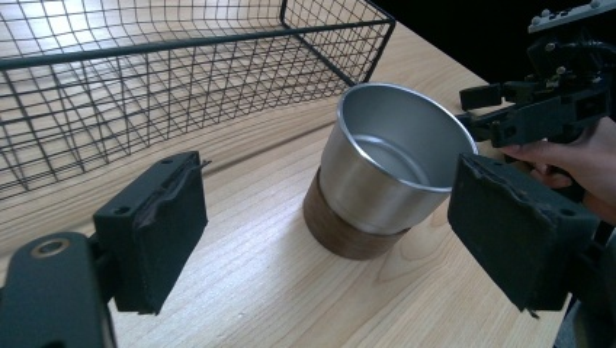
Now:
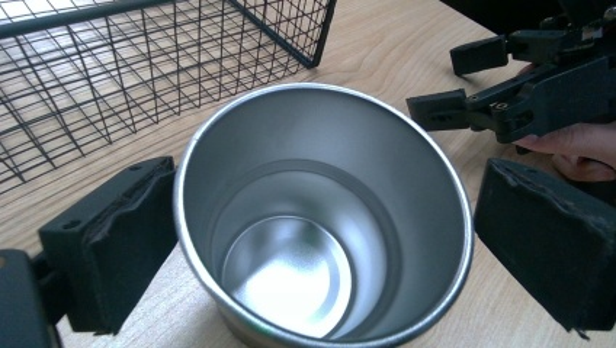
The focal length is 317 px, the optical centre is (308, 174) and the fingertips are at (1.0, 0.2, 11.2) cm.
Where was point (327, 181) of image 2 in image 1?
[385, 154]
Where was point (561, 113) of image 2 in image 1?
[533, 130]
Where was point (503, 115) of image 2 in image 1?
[497, 128]
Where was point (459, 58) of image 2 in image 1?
[466, 97]
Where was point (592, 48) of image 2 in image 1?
[552, 92]
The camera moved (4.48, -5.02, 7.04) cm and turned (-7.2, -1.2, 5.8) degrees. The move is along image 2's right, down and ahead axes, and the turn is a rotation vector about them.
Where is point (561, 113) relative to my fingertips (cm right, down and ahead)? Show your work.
Same point in image 1: (533, 130)
Lens distortion: small
With the camera's turn undone = (533, 130) rotated by (7.2, 1.2, -5.8) degrees = (542, 63)
Shift in y = 63 − 113 = -50 px
Pixels from centre = 63 − 174 = -111 px
Depth = (focal length × move down − pixels from centre × move ahead) / shift = (317 × (-5.02) − (-111) × 7.04) / (-50) = (-1591.34 − (-781.44)) / (-50) = -809.9 / (-50) = 16.2 cm
Right of the camera ≈ 13.1 cm
Down from the camera ≈ -3.1 cm
Offset = (right, down, depth) − fingertips = (13.1, -3.1, 16.2) − (1.0, 0.2, 11.2) = (12.1, -3.3, 5.0) cm
Between the fingers? no
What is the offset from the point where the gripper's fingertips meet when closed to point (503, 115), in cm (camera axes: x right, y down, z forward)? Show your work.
Same point in image 1: (497, 128)
Lens distortion: small
With the camera's turn undone = (497, 128) rotated by (7.2, 1.2, -5.8) degrees = (504, 65)
Shift in y = 65 − 115 = -50 px
Pixels from centre = 65 − 174 = -109 px
Depth = (focal length × move down − pixels from centre × move ahead) / shift = (317 × (-5.02) − (-109) × 7.04) / (-50) = (-1591.34 − (-767.36)) / (-50) = -823.98 / (-50) = 16.5 cm
Right of the camera ≈ 10.3 cm
Down from the camera ≈ -3.1 cm
Offset = (right, down, depth) − fingertips = (10.3, -3.1, 16.5) − (1.0, 0.2, 11.2) = (9.3, -3.3, 5.3) cm
Between the fingers? no
